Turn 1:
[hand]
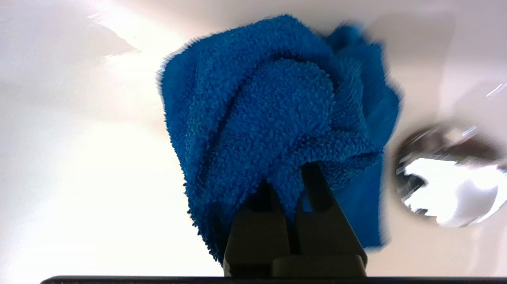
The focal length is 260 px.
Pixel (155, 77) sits twenty centimetres from the camera.
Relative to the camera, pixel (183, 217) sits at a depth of twenty centimetres.
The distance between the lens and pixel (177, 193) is twenty centimetres.
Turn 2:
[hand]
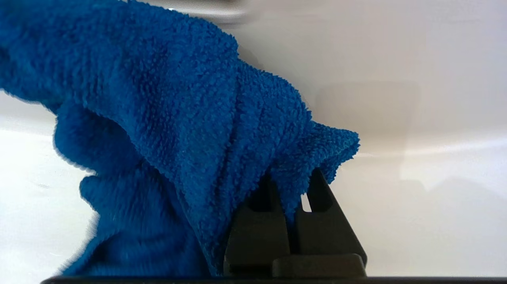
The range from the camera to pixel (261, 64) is thirteen centimetres.
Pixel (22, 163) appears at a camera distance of eighteen centimetres.
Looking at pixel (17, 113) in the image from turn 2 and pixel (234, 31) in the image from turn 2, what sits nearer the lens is pixel (234, 31) in the image from turn 2.
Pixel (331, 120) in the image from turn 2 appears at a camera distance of sixteen centimetres.
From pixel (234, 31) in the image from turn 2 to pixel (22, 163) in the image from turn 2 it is eighteen centimetres.
